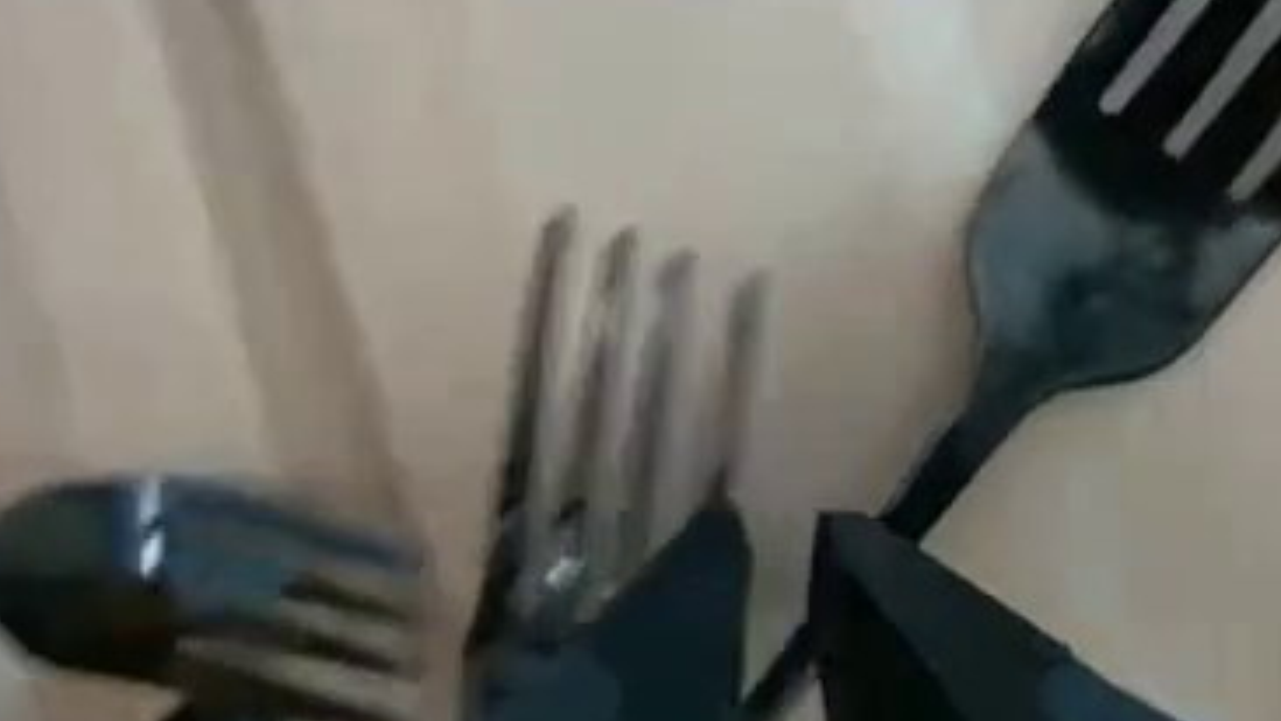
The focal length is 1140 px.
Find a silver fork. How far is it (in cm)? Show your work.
Pixel: (582, 498)
Opposite edges: (506, 449), (734, 487)
Span in pixels = sqrt((734 - 506)^2 + (487 - 449)^2) = 231 px
Physical span ≈ 2.5 cm
Distance from the camera = focal length * physical span / span in pixels = 1140 * 2.5 / 231 = 12.3 cm
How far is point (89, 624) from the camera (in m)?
0.123
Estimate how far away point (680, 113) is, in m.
0.116
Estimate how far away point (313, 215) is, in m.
0.127
